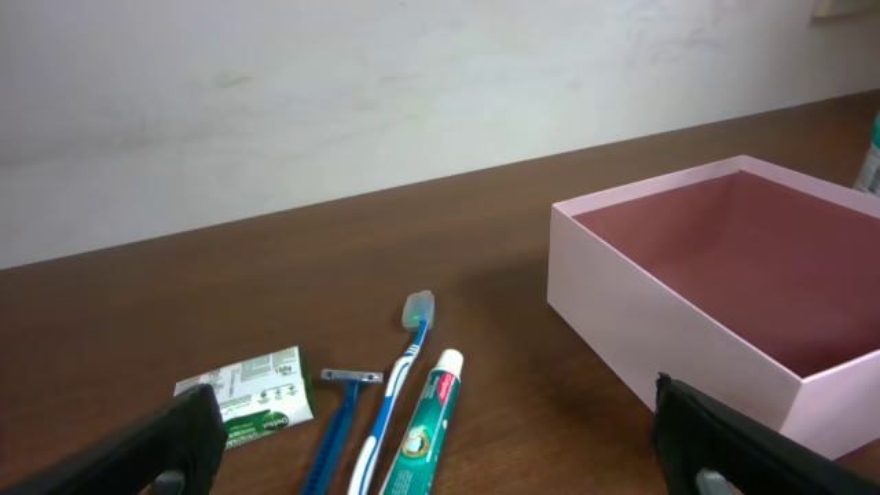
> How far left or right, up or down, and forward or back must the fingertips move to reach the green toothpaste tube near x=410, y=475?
0.6 in left; 5.8 in down; 3.7 in forward
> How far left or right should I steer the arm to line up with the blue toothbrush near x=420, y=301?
0.7 in left
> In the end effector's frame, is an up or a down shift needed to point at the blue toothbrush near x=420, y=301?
down
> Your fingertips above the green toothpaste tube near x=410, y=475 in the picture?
yes
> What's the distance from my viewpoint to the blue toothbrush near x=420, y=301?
14.9 in
